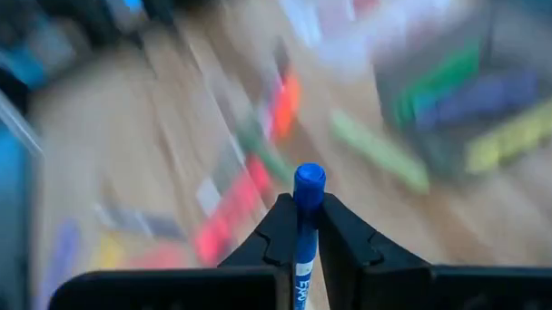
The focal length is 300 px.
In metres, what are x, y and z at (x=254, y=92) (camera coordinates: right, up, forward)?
(-0.030, 0.088, 0.418)

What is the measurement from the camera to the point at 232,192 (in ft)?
1.165

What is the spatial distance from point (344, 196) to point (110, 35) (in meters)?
0.528

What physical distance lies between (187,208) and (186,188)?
1.08 inches

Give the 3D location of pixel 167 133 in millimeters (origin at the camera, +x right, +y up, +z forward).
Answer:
(-158, 31, 430)

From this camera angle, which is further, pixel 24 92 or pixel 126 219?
pixel 24 92

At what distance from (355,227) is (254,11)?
19.87 inches

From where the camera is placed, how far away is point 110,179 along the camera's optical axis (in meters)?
0.422

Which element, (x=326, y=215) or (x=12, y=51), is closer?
(x=326, y=215)

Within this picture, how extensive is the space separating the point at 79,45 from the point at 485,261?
71.3 centimetres

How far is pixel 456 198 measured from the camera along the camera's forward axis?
28.2 centimetres

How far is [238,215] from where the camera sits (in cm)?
33.9

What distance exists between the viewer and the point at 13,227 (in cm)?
42.6

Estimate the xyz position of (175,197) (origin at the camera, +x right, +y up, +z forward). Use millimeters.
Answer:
(-128, -54, 377)

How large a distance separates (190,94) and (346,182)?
10.91 inches

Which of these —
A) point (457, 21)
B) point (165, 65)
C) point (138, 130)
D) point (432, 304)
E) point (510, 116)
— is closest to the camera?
point (432, 304)

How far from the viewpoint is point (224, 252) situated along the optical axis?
0.324 meters

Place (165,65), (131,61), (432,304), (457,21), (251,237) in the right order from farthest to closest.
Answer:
1. (131,61)
2. (165,65)
3. (457,21)
4. (251,237)
5. (432,304)

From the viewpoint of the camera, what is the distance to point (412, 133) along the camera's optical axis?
0.322m

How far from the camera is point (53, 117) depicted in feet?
1.737

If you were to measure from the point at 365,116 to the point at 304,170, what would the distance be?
11.01 inches

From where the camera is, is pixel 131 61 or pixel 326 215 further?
pixel 131 61

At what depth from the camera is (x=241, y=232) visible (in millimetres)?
329
